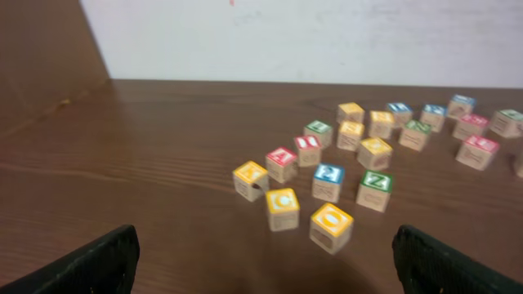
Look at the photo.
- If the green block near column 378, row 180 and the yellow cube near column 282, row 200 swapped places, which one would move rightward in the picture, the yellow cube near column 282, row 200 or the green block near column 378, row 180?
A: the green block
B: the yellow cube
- B: the yellow cube
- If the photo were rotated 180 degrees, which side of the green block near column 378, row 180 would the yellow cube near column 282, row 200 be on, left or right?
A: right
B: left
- A: right
